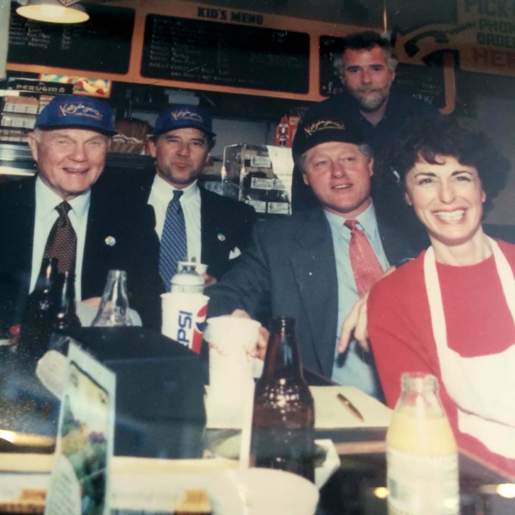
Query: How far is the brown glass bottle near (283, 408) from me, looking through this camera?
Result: about 121cm
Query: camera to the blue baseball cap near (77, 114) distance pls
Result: about 181cm
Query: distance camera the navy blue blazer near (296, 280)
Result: about 190cm
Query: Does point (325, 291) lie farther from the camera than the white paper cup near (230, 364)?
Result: yes
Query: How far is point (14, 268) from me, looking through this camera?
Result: about 175cm
